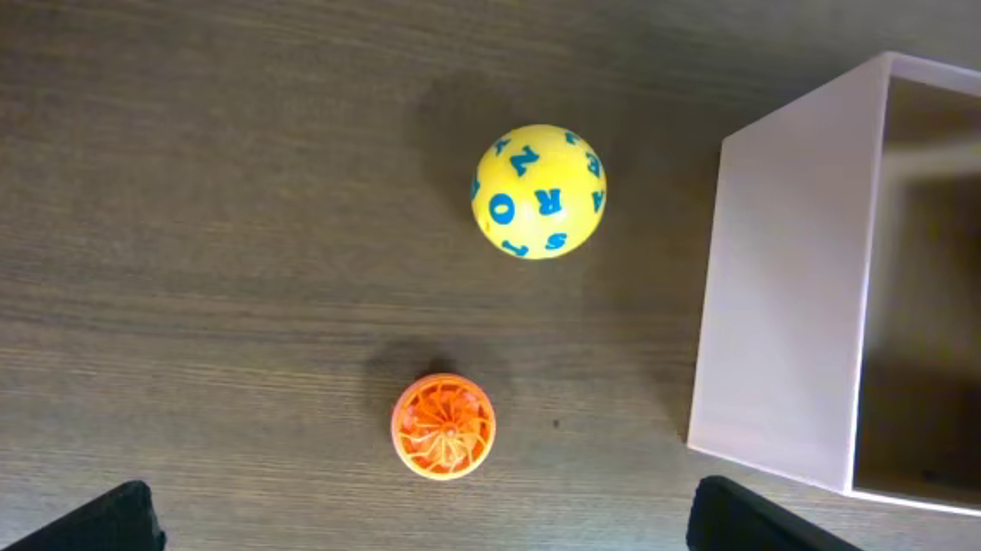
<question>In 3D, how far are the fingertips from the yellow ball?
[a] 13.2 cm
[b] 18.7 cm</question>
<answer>b</answer>
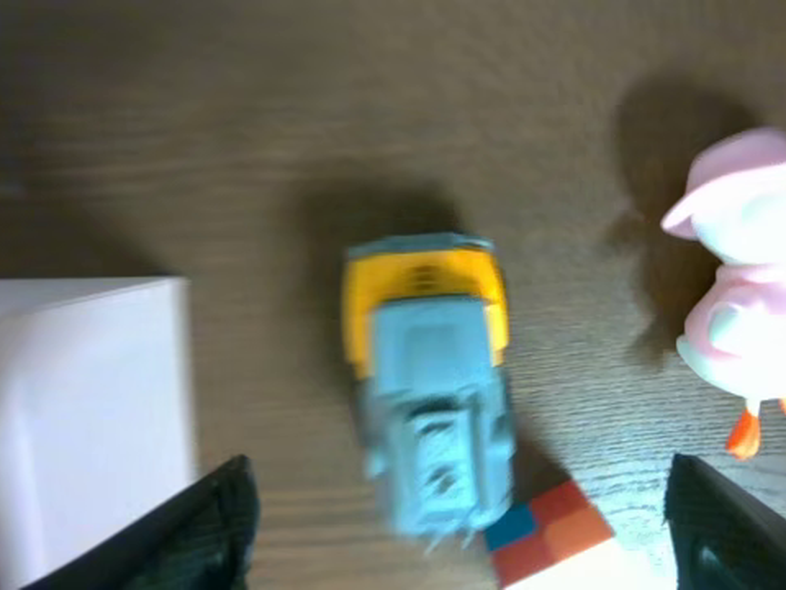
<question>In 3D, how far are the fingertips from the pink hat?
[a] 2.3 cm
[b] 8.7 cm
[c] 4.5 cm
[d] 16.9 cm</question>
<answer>d</answer>
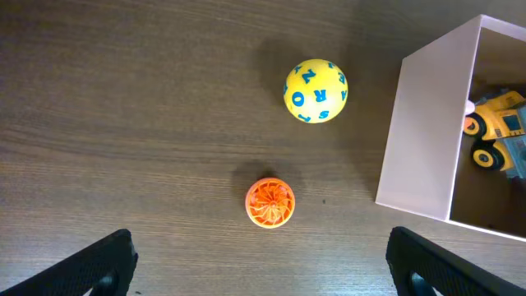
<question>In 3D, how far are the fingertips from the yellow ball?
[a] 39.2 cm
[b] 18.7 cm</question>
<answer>b</answer>
